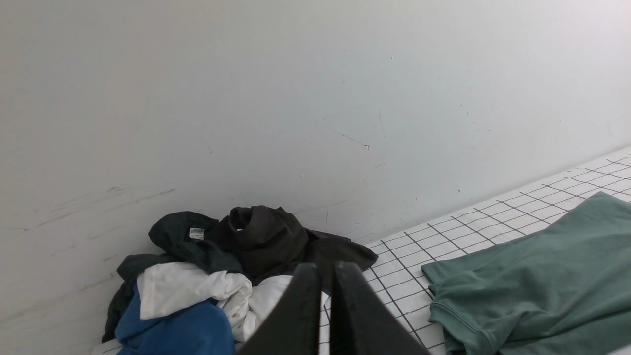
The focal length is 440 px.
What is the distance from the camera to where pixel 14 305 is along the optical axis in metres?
0.76

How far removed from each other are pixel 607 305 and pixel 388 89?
19.42 inches

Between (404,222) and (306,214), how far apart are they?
20.4 cm

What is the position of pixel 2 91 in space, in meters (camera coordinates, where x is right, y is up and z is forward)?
(-0.468, 0.137, 0.662)

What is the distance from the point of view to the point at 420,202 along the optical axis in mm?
895

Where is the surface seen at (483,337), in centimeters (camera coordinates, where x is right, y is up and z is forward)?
(17.3, -16.0, 46.5)

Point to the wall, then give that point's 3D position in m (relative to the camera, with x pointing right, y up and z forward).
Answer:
[296, 99], at (-0.038, 0.147, 0.780)

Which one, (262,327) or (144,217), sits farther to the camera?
(144,217)

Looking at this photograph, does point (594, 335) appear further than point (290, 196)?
No

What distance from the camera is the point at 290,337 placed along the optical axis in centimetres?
7.9

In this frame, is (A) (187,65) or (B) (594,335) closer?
(B) (594,335)

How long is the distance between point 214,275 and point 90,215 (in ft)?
0.83

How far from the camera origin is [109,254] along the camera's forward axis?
0.78 meters

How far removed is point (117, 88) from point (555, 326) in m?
0.68

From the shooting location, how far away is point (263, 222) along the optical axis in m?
0.73

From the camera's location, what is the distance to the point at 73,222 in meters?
0.75

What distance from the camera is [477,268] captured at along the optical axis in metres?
0.59

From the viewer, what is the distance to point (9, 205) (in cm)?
71.6
